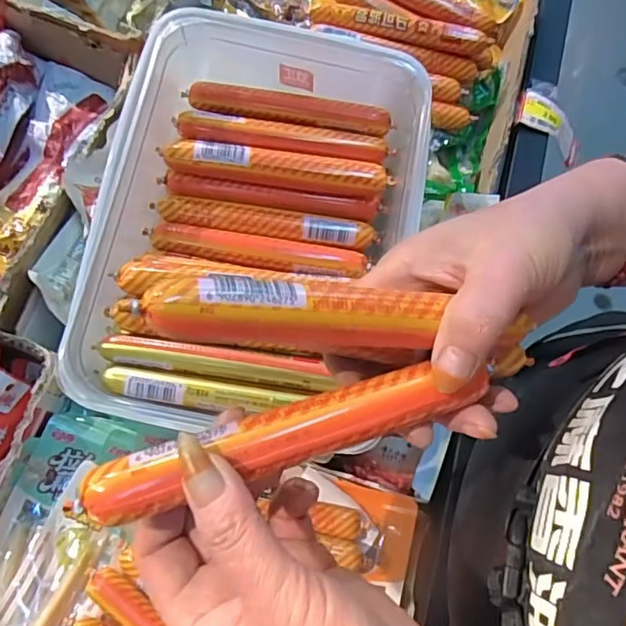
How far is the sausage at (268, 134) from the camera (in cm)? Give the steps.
Endpoints: (175, 123), (387, 150)
Real size ≈ 17.4 cm
Size in the image = √((387 − 175)² + (150 − 123)²) = 214 px
Focal length ≈ 550 px
Depth = focal length × real size ÷ size in the image = 550 × 17.4 ÷ 214 = 44.7 cm
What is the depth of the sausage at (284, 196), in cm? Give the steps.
Endpoints: (164, 182), (378, 210)
Real size ≈ 17.2 cm
Size in the image = √((378 − 164)² + (210 − 182)²) = 216 px
Depth = focal length × real size ÷ size in the image = 550 × 17.2 ÷ 216 = 43.8 cm
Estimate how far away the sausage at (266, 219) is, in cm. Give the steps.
Endpoints: (158, 206), (375, 238)
Real size ≈ 17.3 cm
Size in the image = √((375 − 158)² + (238 − 206)²) = 219 px
Depth = focal length × real size ÷ size in the image = 550 × 17.3 ÷ 219 = 43.4 cm
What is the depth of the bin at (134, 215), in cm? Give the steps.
Endpoints: (295, 26), (194, 430)
Real size ≈ 31.1 cm
Size in the image = √((295 − 194)² + (430 − 26)²) = 416 px
Depth = focal length × real size ÷ size in the image = 550 × 31.1 ÷ 416 = 41.1 cm
